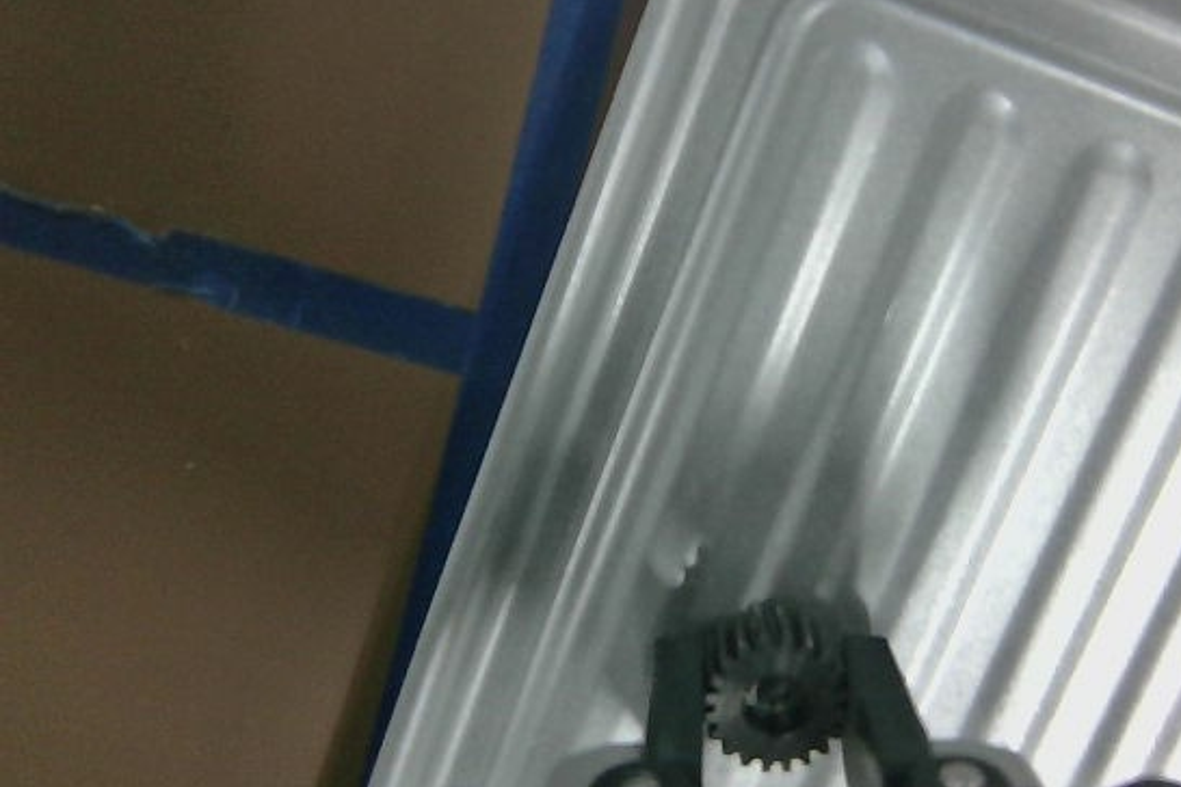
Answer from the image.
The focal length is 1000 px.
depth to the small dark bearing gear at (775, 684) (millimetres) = 147
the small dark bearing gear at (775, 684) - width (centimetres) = 1.9
